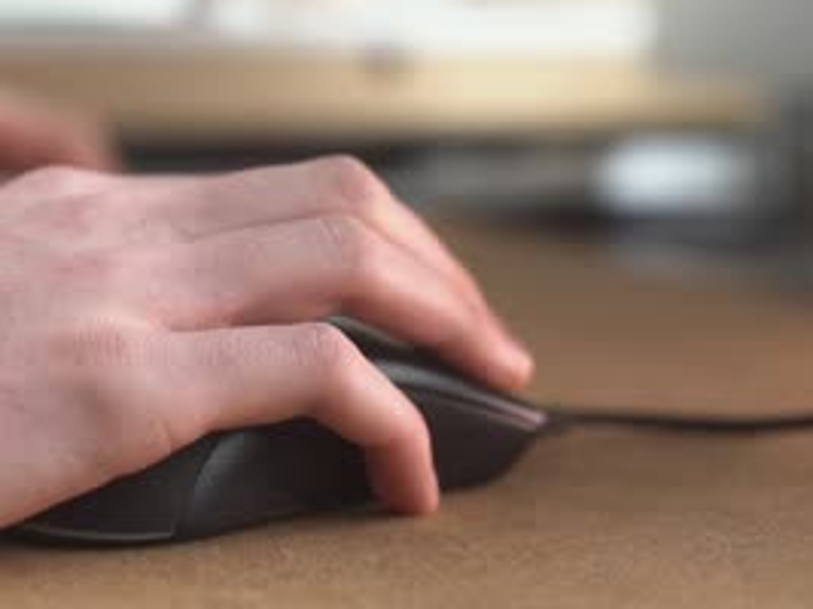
How much does the black computer mouse measure along its longest side?
(a) 12.3 centimeters
(b) 2.8 centimeters
(c) 5.8 centimeters
a
What's the range from the camera to the black computer mouse?
(a) 101.7 centimeters
(b) 40.9 centimeters
(c) 64.5 centimeters
c
Depth reading at the blurred shelf?
(a) 54.7 centimeters
(b) 83.9 centimeters
(c) 128.7 centimeters
c
Straight-line distance, the black computer mouse near (293, 461) to the blurred shelf near (357, 89)?
(a) 65.4 centimeters
(b) 31.6 centimeters
a
